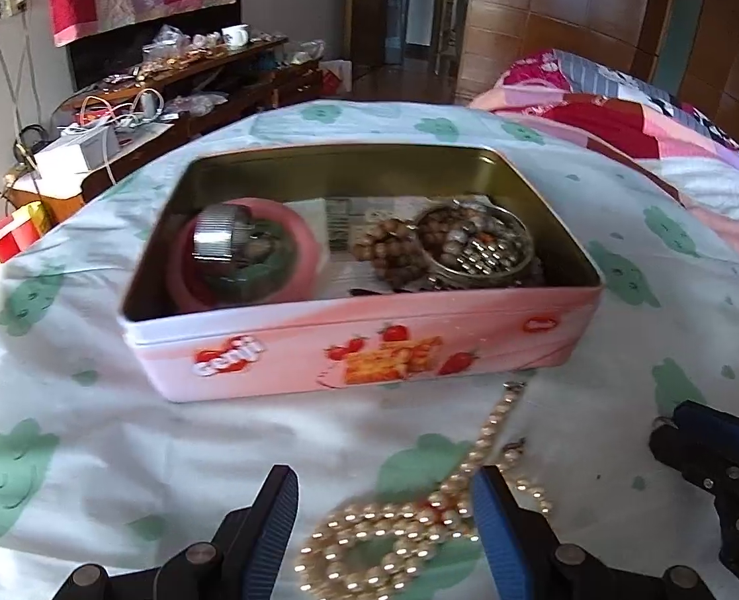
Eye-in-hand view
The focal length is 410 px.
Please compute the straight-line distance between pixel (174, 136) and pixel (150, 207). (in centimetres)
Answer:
100.3 centimetres.
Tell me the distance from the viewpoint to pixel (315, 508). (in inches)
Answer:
4.9 inches.
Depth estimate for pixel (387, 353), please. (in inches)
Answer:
6.0 inches.
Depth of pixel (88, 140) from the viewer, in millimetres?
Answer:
758 millimetres.
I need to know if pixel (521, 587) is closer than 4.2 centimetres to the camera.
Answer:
No.
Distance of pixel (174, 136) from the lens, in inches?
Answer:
41.6 inches.
